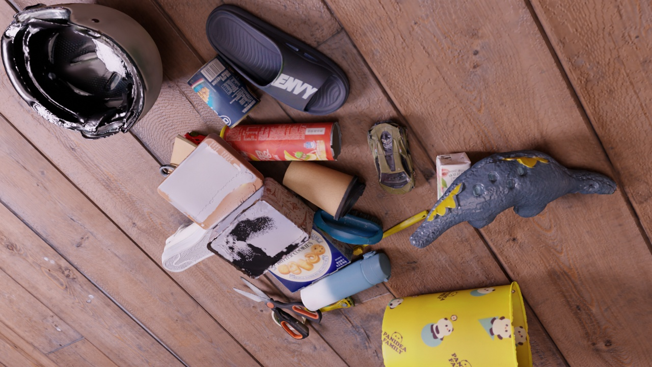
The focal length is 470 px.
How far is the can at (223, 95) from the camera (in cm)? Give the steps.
Opposite edges: (199, 68), (245, 116)
Physical span across the view ~ 11.7 cm
Span in the image = sqrt((245 - 199)**2 + (116 - 68)**2) = 66 px
Depth = focal length * physical span / span in the image = 470 * 11.7 / 66 = 83.3 cm
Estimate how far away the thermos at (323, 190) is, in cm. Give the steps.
Opposite edges: (291, 162), (355, 203)
Physical span across the view ~ 14.5 cm
Span in the image = sqrt((355 - 291)**2 + (203 - 162)**2) = 76 px
Depth = focal length * physical span / span in the image = 470 * 14.5 / 76 = 89.7 cm
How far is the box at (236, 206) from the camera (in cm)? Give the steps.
Opposite edges: (168, 202), (303, 202)
Physical span across the view ~ 25.4 cm
Span in the image = 303 - 168 = 135 px
Depth = focal length * physical span / span in the image = 470 * 25.4 / 135 = 88.4 cm
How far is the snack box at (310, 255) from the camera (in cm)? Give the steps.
Opposite edges: (287, 288), (337, 240)
Physical span across the view ~ 15.1 cm
Span in the image = sqrt((337 - 287)**2 + (288 - 240)**2) = 69 px
Depth = focal length * physical span / span in the image = 470 * 15.1 / 69 = 102.9 cm
